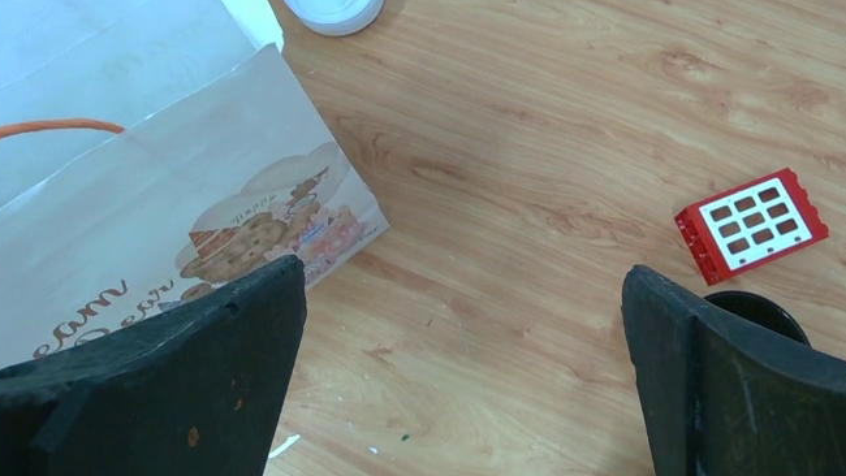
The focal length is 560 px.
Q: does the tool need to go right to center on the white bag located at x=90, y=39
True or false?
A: false
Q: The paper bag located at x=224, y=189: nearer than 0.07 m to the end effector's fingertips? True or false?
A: false
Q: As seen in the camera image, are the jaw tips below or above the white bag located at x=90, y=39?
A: below
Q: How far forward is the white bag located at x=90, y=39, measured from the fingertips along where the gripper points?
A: 0.163 m
